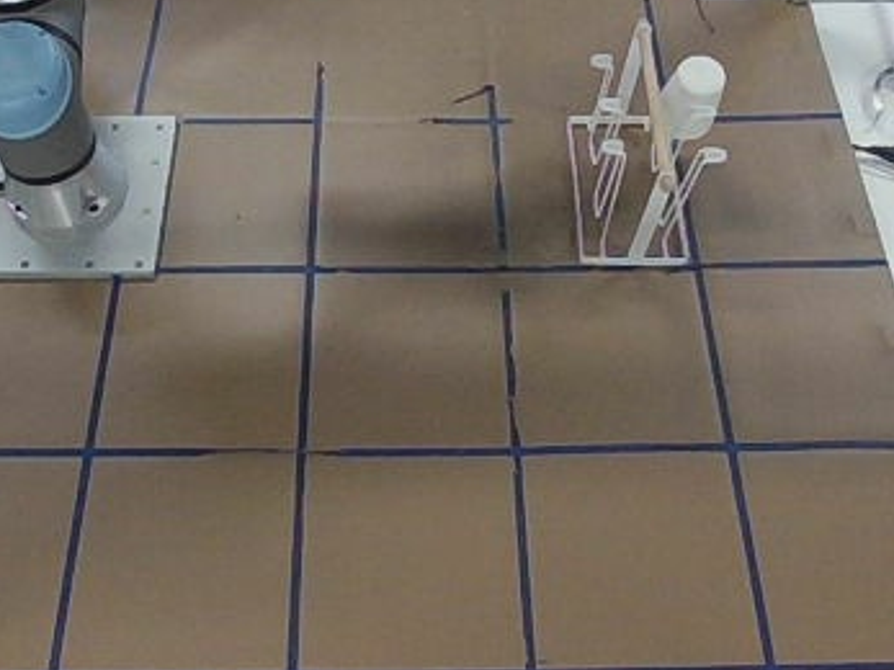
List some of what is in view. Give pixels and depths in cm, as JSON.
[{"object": "white ikea cup", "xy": [694, 94], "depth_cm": 111.6}, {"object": "white wire cup rack", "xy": [632, 186], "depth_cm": 123.0}]
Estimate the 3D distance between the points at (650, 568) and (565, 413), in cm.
19.1
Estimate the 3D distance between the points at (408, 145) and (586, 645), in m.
0.667
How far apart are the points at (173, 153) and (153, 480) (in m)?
0.450
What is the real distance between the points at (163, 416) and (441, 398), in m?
0.319
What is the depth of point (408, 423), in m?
1.079
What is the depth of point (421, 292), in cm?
116.6
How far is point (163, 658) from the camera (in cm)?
95.4
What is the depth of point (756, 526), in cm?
101.4
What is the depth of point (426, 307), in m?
1.153
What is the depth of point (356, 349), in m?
1.127
